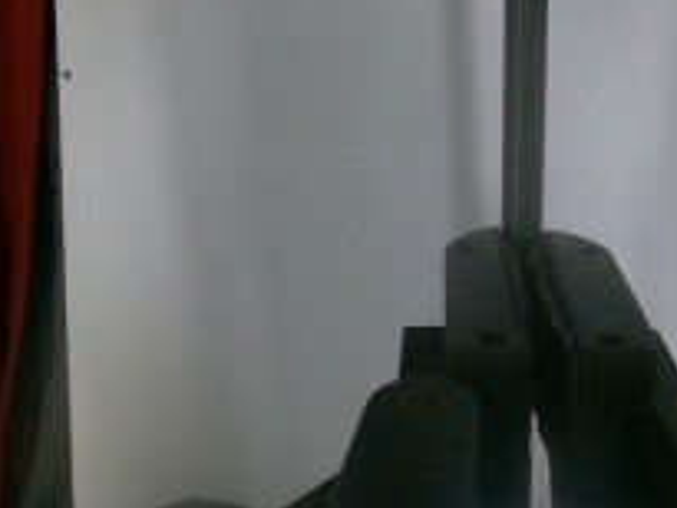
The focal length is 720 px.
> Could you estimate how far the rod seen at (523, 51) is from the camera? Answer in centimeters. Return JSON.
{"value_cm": 8.9}
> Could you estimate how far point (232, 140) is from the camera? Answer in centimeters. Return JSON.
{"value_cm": 16.5}
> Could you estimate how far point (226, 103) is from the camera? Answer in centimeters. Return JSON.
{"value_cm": 16.5}
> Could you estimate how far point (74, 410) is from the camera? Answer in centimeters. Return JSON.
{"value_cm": 17.9}
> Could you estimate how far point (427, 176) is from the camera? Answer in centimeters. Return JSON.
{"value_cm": 15.3}
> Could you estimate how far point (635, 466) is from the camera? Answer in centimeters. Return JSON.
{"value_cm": 7.0}
